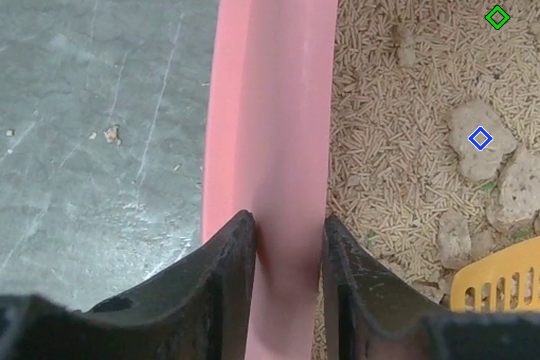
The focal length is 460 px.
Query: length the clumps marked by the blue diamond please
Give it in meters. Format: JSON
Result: {"estimate_m": 0.039}
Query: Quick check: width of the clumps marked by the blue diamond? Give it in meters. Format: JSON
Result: {"estimate_m": 0.027}
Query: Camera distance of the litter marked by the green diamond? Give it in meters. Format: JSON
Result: {"estimate_m": 0.225}
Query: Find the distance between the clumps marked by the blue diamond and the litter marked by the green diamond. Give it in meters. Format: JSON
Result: {"estimate_m": 0.060}
